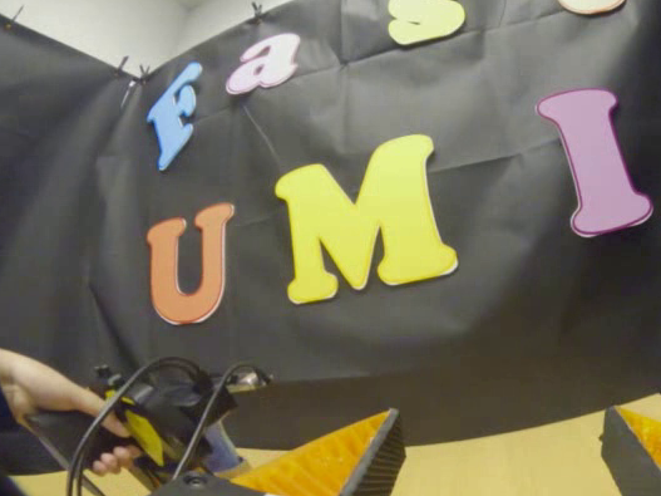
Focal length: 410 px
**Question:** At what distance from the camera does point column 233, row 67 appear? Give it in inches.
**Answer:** 52.5in

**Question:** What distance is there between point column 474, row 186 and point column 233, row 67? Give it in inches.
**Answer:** 40.7in

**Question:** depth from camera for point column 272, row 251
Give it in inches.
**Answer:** 39.5in

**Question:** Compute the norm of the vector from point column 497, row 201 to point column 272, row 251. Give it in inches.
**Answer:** 21.7in

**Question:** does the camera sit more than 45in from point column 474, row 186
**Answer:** no

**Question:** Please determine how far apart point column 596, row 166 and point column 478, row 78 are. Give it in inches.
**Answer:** 17.3in

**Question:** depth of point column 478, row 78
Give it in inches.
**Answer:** 37.6in

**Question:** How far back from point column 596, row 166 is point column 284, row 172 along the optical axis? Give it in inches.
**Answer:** 14.0in

